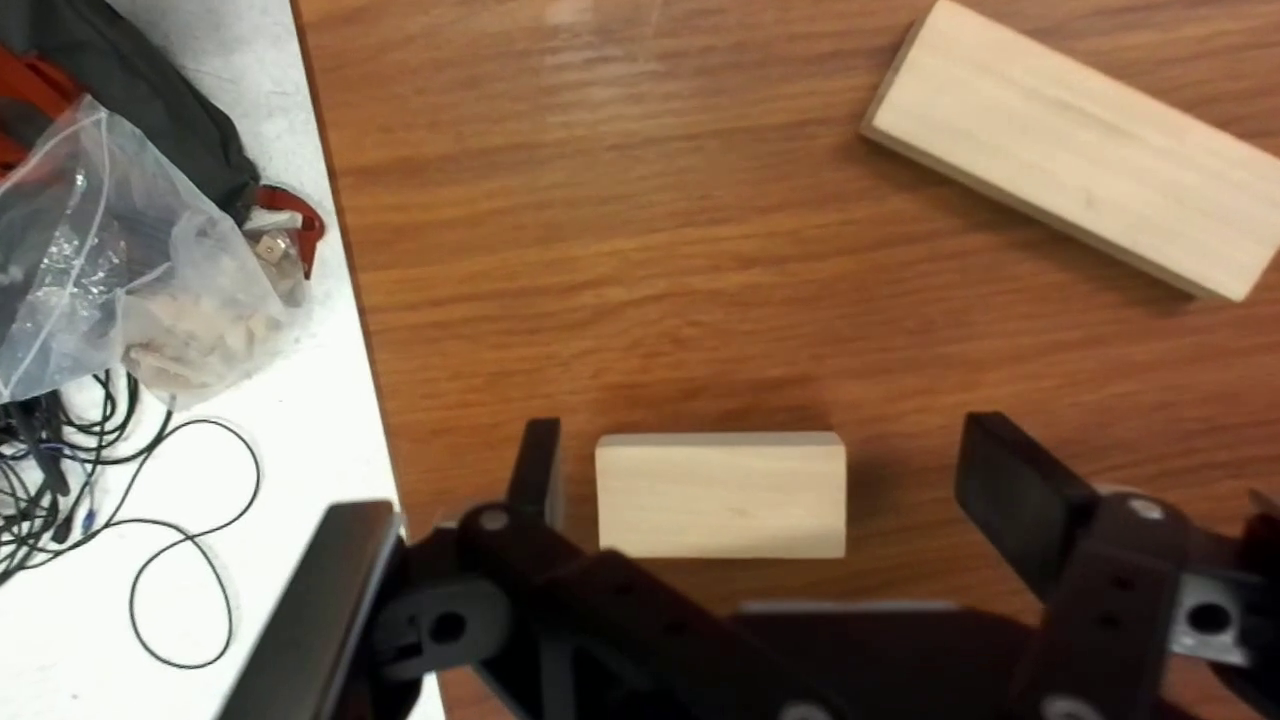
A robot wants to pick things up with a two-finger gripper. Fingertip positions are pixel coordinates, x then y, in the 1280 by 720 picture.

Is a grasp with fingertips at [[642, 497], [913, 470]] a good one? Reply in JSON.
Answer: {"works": false, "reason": "finger_hits_object"}

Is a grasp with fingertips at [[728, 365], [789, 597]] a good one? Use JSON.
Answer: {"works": true}

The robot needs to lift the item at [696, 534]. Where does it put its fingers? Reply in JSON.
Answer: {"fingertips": [[715, 389], [719, 575]]}

